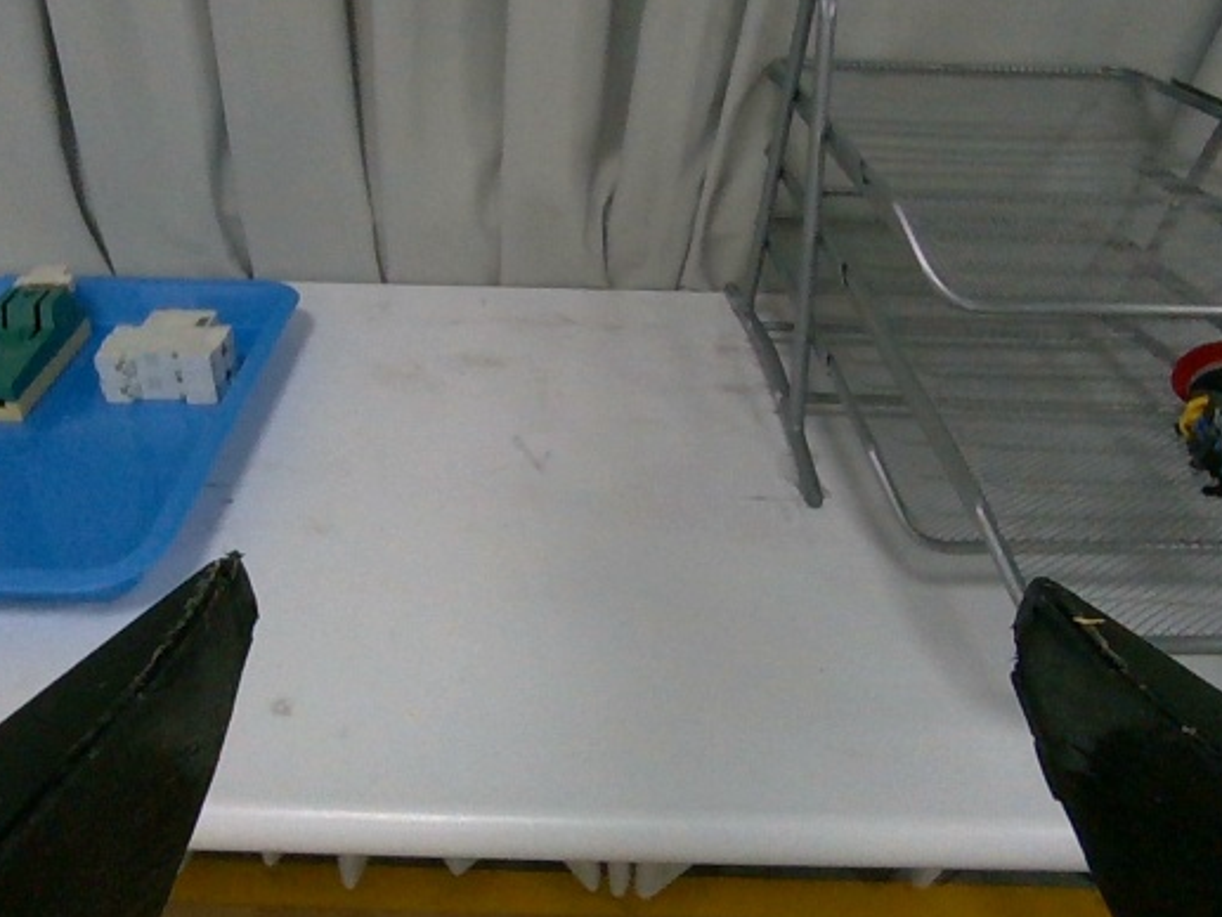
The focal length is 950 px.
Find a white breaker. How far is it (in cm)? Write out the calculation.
Position in the image: (164, 358)
Edges: (95, 358), (235, 358)
Size in pixels = 235 - 95 = 140 px
Real size ~ 8.6 cm
Distance from the camera = focal length * real size / size in pixels = 950 * 8.6 / 140 = 58.4 cm
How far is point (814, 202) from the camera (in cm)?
53.0
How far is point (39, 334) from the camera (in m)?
0.625
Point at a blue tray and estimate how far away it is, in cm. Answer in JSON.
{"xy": [5, 440], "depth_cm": 57.1}
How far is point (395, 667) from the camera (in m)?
0.428
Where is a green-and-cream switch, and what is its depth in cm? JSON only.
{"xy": [15, 346], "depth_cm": 61.5}
